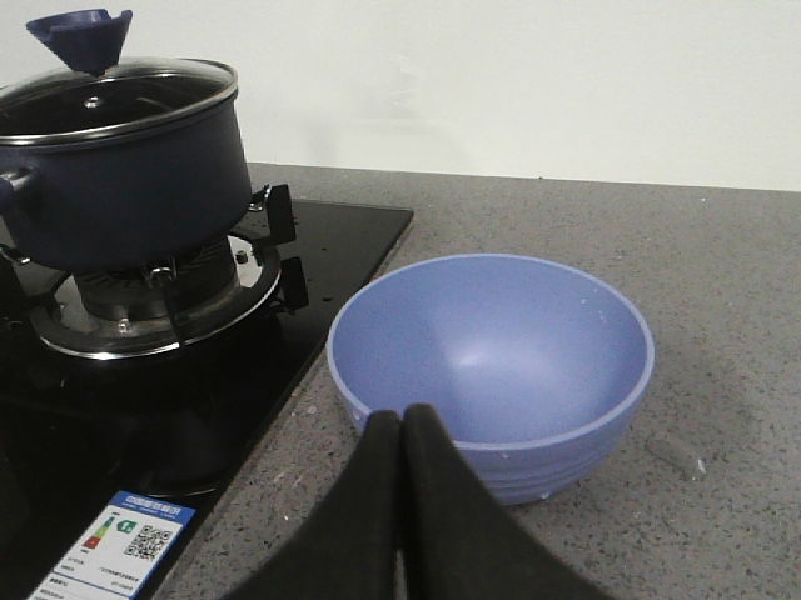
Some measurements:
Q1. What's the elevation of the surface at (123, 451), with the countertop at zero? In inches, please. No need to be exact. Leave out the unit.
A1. 0

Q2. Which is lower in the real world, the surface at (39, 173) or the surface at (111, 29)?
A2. surface at (39, 173)

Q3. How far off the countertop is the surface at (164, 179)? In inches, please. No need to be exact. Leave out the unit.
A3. 5

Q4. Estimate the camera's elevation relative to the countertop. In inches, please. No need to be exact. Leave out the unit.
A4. 10

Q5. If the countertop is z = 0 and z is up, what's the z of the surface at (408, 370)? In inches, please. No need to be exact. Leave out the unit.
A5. 1

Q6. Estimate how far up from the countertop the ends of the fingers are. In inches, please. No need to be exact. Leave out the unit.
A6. 6

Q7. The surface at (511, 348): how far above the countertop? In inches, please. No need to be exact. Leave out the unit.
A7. 1

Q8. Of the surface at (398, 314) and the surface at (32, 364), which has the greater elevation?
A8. surface at (398, 314)

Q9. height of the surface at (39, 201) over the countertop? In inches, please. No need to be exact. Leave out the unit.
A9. 5

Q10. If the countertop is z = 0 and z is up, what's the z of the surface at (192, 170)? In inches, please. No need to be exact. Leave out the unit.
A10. 5

